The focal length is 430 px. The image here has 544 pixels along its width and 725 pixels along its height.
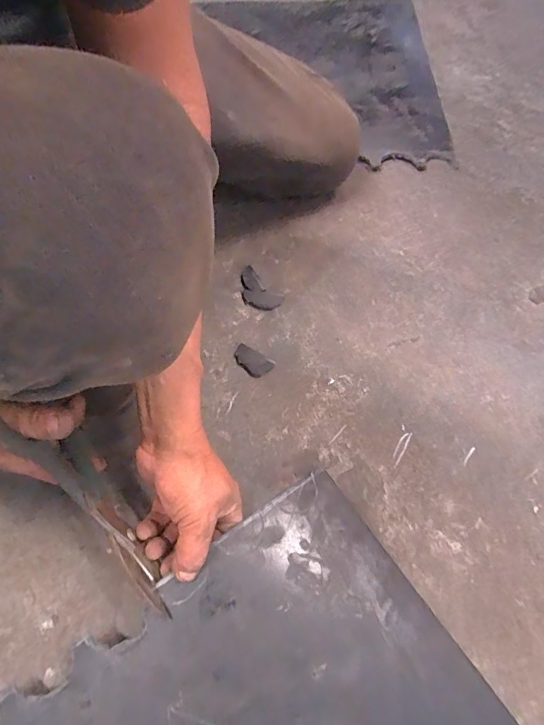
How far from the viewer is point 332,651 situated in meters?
0.365

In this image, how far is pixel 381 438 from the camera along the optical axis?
18.58 inches

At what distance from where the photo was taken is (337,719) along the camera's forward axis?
0.342 metres

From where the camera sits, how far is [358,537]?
416mm

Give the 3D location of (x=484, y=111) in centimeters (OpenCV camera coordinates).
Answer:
(35.7, -42.5, 73.6)

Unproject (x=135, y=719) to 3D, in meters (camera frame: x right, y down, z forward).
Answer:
(-0.107, 0.279, 0.330)

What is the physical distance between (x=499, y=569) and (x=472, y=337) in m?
0.255

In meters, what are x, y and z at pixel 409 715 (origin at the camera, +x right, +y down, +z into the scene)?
(0.110, 0.283, 0.348)

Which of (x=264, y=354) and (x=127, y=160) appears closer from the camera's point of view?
(x=127, y=160)

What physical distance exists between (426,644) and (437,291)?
15.30 inches

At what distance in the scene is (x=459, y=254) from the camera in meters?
0.590

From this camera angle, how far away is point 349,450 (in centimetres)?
46.6

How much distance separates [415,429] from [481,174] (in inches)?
16.73

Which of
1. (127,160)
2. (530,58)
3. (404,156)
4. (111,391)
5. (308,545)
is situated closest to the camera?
(127,160)

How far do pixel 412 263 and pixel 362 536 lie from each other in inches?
13.98

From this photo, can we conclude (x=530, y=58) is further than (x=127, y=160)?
Yes

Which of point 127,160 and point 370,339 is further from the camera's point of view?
point 370,339

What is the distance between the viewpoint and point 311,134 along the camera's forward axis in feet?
1.658

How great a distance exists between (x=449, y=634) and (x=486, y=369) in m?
0.279

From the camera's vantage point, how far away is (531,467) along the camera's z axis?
459 mm

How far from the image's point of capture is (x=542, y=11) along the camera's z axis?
0.869 metres

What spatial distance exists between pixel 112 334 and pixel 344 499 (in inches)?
13.54

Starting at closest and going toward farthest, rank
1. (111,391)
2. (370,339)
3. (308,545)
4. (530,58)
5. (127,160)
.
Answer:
1. (127,160)
2. (308,545)
3. (111,391)
4. (370,339)
5. (530,58)
